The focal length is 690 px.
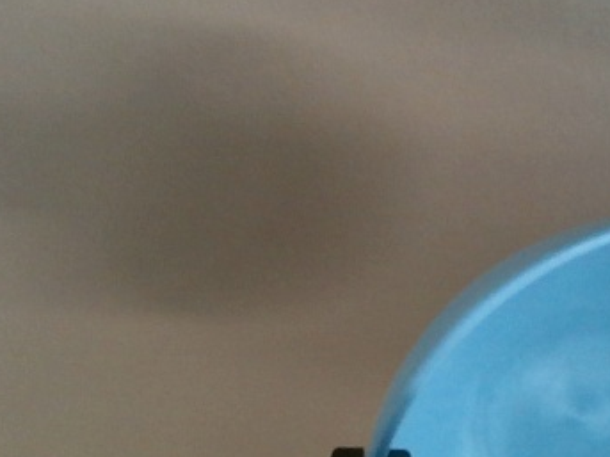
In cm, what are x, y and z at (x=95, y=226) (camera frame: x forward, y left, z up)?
(33.4, 9.5, 0.0)

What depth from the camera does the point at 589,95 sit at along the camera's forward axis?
1.007 ft

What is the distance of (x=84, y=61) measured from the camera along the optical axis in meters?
0.30

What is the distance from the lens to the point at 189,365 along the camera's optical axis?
0.37 m

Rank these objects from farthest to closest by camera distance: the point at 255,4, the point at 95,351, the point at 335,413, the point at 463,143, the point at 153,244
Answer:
1. the point at 335,413
2. the point at 95,351
3. the point at 153,244
4. the point at 463,143
5. the point at 255,4

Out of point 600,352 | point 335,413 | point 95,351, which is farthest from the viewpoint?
point 335,413

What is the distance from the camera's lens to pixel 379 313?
360 millimetres

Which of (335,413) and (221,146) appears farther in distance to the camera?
(335,413)

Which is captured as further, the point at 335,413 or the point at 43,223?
the point at 335,413

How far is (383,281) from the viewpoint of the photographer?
350mm

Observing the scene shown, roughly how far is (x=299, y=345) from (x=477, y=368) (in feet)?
0.67

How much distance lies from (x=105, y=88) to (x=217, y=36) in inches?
2.05

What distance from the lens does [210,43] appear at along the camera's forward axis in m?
0.30

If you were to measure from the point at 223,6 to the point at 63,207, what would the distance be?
11.7 centimetres

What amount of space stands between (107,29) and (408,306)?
19.0cm

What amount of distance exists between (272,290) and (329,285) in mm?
29

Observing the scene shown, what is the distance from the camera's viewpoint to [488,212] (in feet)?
1.09

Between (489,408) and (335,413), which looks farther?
(335,413)

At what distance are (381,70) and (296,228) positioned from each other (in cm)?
8.6

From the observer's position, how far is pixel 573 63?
0.30m

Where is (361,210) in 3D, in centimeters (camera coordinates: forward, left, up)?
(33.2, -2.8, 0.8)

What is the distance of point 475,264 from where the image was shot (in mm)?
347

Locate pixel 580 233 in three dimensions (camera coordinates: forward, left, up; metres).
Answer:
(0.125, -0.052, -0.001)
